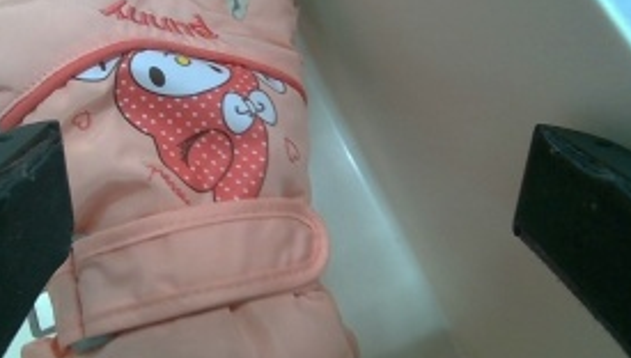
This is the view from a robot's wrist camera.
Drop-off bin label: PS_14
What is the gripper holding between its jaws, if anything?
Nothing, the jaws are empty
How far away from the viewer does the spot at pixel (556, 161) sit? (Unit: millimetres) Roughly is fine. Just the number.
86
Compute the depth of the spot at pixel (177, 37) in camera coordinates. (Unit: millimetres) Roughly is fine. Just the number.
137
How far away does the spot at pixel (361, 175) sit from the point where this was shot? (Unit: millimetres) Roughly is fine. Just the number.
217
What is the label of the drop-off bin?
The drop-off bin label is PS_14.
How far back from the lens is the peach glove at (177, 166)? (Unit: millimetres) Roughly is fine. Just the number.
129
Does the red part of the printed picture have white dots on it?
Yes, the red part is covered in small white dots.
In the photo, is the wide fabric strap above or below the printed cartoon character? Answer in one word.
Below
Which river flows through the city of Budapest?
The Danube flows through Budapest.
